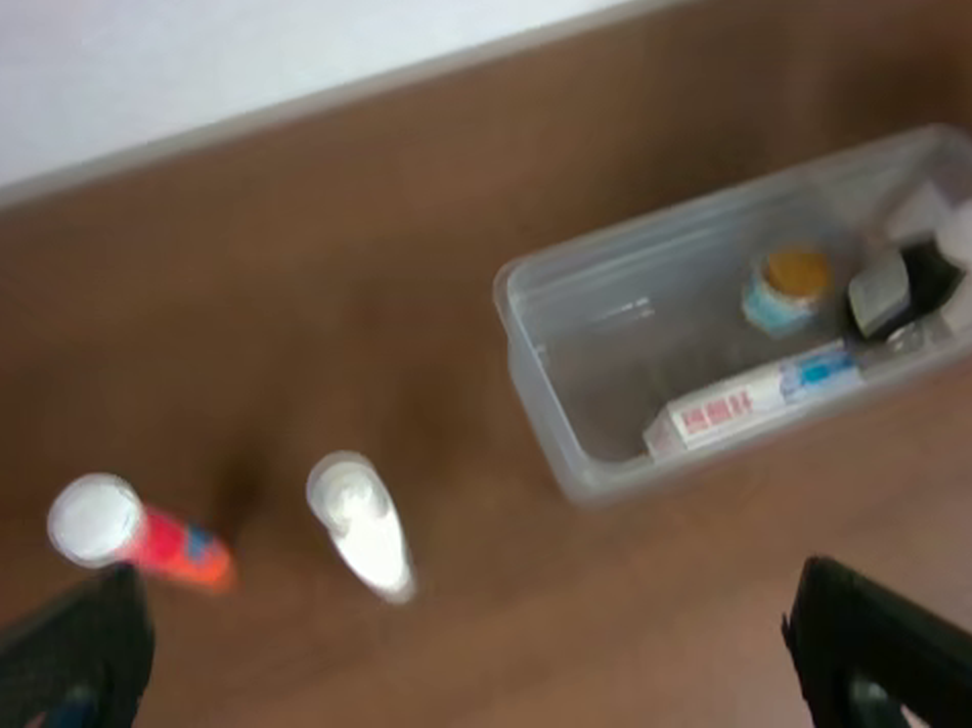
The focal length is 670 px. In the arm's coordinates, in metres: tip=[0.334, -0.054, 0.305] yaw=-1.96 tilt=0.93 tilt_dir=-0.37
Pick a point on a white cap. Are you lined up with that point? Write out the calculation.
White cap: pixel (95, 516)
Where the gripper would land if lowered vertically: (483, 674)
Error right in the image ≈ -0.163 m
Error up in the image ≈ 0.054 m
Image right, in the arm's axes = (cos(yaw), sin(yaw)) = (cos(-1.96), sin(-1.96)) = (-0.379, -0.925)
Image up, in the arm's axes = (-sin(yaw), cos(yaw)) = (0.925, -0.379)
Move = error right × image right + error up × image up = -0.163 × (-0.379, -0.925) + 0.054 × (0.925, -0.379) = (0.112, 0.130) m
Goal = tip + move = (0.334, -0.054) + (0.112, 0.130) = (0.446, 0.076) m
Length of the move = √(0.112² + 0.130²) = 0.172 m
Lined up (within 0.02 m)? 0.172 ≥ 0.02, so no
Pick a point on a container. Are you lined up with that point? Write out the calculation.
Container: pixel (631, 332)
Where the gripper would land if lowered vertically: (483, 674)
Error right in the image ≈ 0.102 m
Error up in the image ≈ 0.219 m
Image right, in the arm's axes = (cos(yaw), sin(yaw)) = (cos(-1.96), sin(-1.96)) = (-0.379, -0.925)
Image up, in the arm's axes = (-sin(yaw), cos(yaw)) = (0.925, -0.379)
Move = error right × image right + error up × image up = 0.102 × (-0.379, -0.925) + 0.219 × (0.925, -0.379) = (0.164, -0.177) m
Goal = tip + move = (0.334, -0.054) + (0.164, -0.177) = (0.498, -0.231) m
Length of the move = √(0.164² + (-0.177)²) = 0.241 m
Lined up (within 0.02 m)? 0.241 ≥ 0.02, so no
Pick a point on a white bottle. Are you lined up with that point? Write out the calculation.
White bottle: pixel (348, 499)
Where the gripper would land if lowered vertically: (483, 674)
Error right in the image ≈ -0.056 m
Error up in the image ≈ 0.062 m
Image right, in the arm's axes = (cos(yaw), sin(yaw)) = (cos(-1.96), sin(-1.96)) = (-0.379, -0.925)
Image up, in the arm's axes = (-sin(yaw), cos(yaw)) = (0.925, -0.379)
Move = error right × image right + error up × image up = -0.056 × (-0.379, -0.925) + 0.062 × (0.925, -0.379) = (0.079, 0.028) m
Goal = tip + move = (0.334, -0.054) + (0.079, 0.028) = (0.413, -0.026) m
Length of the move = √(0.079² + 0.028²) = 0.084 m
Lined up (within 0.02 m)? 0.084 ≥ 0.02, so no
